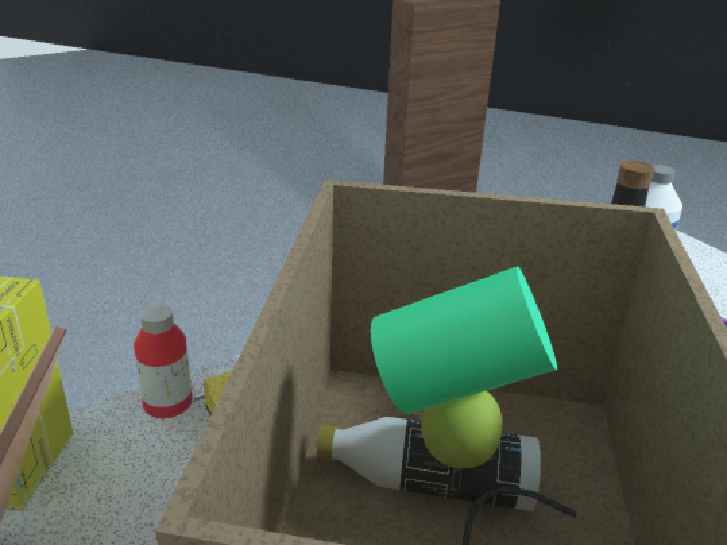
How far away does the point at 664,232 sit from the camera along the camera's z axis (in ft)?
1.912

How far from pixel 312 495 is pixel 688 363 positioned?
31.8 centimetres

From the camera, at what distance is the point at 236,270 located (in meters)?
2.185

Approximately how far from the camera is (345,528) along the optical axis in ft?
1.912

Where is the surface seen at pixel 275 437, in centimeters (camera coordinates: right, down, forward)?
(-6.4, 11.9, 50.6)

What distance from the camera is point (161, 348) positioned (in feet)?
2.117

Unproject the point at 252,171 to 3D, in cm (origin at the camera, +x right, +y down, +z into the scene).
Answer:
(-46.2, -41.7, 285.8)

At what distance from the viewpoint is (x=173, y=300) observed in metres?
2.028

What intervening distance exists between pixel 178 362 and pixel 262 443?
0.744 feet

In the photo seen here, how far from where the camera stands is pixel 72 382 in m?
1.700

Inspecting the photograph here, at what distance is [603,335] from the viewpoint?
684mm

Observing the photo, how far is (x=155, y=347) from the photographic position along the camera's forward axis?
64.4 centimetres

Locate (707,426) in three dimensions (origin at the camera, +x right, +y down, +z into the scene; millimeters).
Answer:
(216, 97, 461)

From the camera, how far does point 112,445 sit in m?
0.649
